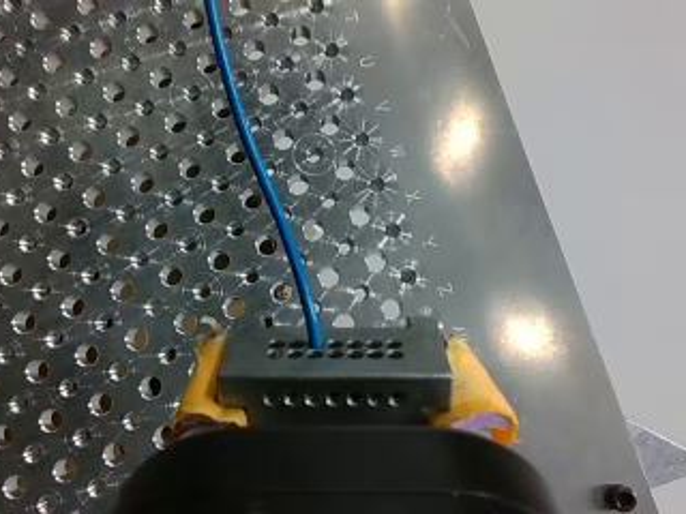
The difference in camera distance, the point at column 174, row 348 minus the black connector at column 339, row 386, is 13.7cm.
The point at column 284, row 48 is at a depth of 27.1cm.
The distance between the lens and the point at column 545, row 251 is 26.2cm.
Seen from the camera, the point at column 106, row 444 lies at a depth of 24.6cm.
